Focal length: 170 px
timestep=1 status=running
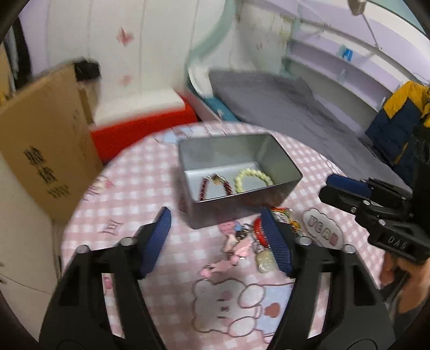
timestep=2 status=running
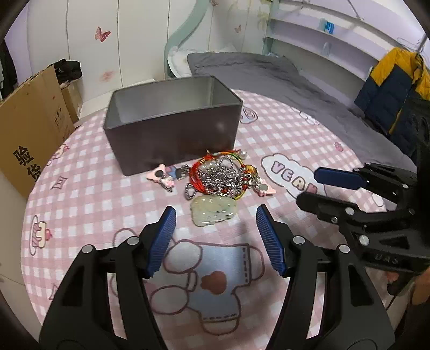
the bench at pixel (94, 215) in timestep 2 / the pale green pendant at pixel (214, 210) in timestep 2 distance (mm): 125
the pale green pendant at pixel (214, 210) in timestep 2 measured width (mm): 27
